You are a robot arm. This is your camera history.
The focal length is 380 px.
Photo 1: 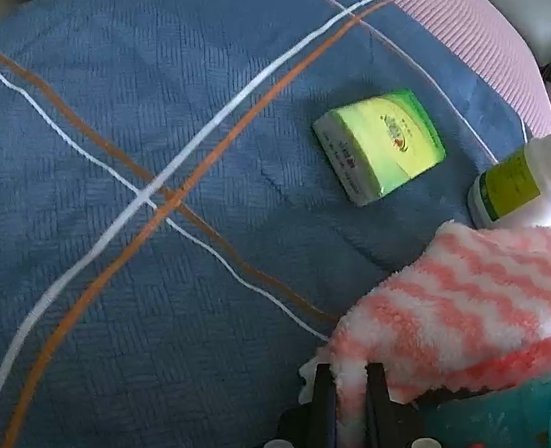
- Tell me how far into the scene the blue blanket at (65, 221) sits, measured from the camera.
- 113 mm
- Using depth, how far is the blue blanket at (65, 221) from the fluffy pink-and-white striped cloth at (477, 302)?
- 138 mm
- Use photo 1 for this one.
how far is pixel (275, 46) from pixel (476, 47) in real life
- 362 mm
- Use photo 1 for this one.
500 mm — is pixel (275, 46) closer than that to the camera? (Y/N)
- Y
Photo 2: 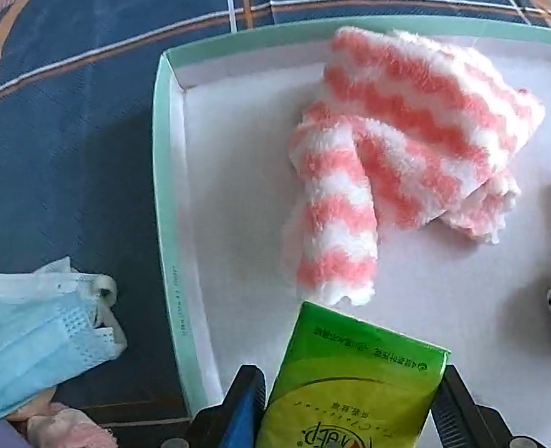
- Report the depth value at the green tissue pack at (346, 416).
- 93 mm
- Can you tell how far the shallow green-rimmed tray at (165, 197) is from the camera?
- 150 mm
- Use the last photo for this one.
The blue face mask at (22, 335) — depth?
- 122 mm
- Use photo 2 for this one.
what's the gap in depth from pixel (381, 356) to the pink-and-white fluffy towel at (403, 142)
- 35 mm
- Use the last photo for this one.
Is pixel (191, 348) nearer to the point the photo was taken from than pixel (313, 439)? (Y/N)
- N
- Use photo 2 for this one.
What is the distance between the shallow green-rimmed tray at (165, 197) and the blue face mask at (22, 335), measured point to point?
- 81 mm
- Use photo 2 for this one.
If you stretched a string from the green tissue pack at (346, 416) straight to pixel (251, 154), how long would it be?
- 123 mm
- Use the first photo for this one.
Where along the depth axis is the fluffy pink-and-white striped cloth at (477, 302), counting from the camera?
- 109 mm
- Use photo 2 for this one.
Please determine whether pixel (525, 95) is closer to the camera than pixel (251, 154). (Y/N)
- Y
